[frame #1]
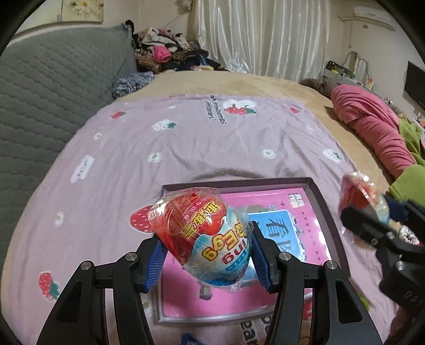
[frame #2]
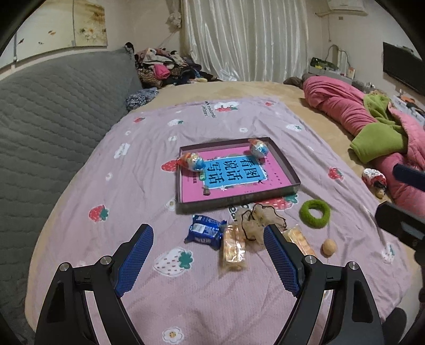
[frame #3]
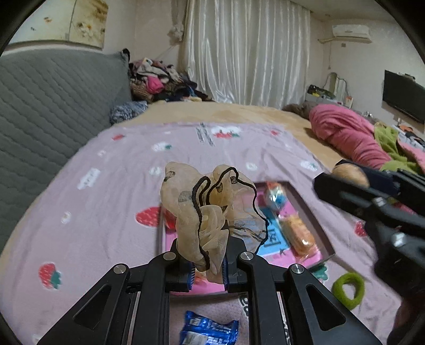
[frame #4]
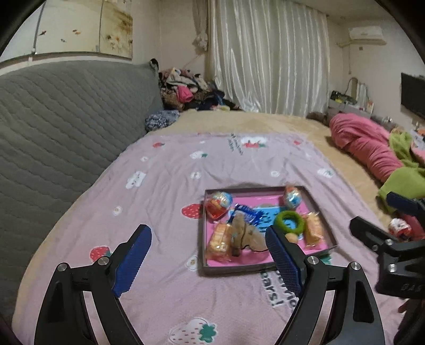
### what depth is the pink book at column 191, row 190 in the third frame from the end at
41.7 centimeters

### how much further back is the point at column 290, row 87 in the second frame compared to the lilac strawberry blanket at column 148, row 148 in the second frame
70.3 centimeters

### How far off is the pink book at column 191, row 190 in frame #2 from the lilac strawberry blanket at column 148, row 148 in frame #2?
26.6 centimeters

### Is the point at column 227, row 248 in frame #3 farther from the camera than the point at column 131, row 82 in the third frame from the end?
no

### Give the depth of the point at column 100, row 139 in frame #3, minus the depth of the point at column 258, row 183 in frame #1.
27.8 centimeters

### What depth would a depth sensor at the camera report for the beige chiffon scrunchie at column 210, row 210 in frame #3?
9.3 centimeters

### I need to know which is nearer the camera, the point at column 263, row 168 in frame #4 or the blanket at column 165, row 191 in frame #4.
the blanket at column 165, row 191 in frame #4

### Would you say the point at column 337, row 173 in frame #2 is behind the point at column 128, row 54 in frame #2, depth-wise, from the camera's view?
no

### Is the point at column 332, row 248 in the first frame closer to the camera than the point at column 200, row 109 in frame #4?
yes

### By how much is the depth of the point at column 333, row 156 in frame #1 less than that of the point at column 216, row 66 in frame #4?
159.3 centimeters

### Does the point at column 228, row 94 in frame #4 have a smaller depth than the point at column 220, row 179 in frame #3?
no

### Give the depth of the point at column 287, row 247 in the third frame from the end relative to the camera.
8.3 centimeters

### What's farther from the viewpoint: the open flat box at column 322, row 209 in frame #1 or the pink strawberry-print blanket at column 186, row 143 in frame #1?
the pink strawberry-print blanket

